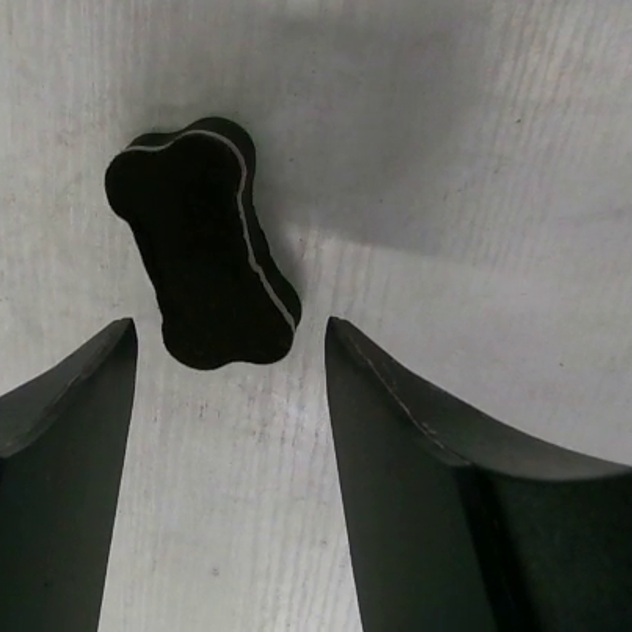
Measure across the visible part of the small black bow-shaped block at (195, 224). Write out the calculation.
Real size ≈ 6.9 cm
Edges: (169, 133), (236, 362)
Apparent size = √((236 − 169)² + (362 − 133)²) = 239 px
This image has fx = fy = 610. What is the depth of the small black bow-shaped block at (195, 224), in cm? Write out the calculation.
Depth = focal length × real size / apparent size = 610 × 6.9 / 239 = 17.6 cm
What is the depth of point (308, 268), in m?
0.18
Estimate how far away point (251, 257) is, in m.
0.16
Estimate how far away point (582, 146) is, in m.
0.15
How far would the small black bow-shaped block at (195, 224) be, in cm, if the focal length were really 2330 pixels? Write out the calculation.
Depth = focal length × real size / apparent size = 2330 × 6.9 / 239 = 67.3 cm
